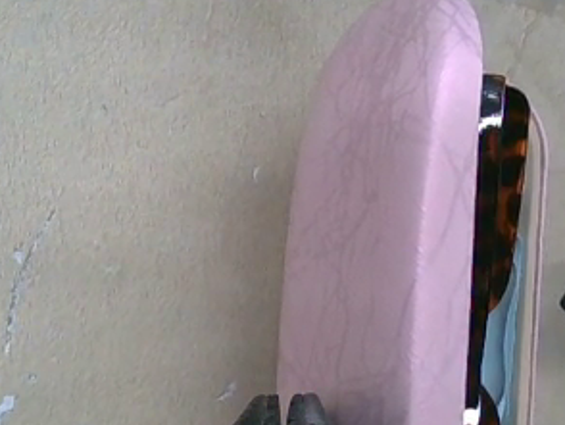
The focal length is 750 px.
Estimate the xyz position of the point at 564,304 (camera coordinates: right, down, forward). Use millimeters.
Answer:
(77, 25, 198)

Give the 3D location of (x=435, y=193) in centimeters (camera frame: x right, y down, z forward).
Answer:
(2.8, -0.3, 13.4)

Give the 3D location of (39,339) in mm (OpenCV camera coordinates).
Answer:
(-59, 31, 182)

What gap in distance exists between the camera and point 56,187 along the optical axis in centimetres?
18.7

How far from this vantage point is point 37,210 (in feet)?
0.607

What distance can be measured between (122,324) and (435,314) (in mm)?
90

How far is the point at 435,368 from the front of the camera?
130 mm

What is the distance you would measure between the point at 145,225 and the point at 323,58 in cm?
7.0

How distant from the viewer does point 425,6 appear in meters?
0.147

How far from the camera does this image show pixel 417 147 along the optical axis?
13.7cm

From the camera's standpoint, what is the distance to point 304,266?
0.501ft

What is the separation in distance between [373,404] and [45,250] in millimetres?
94

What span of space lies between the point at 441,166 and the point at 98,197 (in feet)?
0.303

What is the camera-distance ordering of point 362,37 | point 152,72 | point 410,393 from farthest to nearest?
point 152,72 → point 362,37 → point 410,393

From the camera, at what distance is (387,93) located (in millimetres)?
144

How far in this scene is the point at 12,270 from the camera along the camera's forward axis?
7.15 inches

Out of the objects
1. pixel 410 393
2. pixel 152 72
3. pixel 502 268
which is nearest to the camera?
pixel 410 393

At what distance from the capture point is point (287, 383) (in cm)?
15.6

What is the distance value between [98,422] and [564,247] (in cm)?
15.4

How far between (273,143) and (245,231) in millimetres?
26

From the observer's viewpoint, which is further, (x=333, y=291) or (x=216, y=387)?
(x=216, y=387)

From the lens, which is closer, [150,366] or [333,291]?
[333,291]

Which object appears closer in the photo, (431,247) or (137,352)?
(431,247)
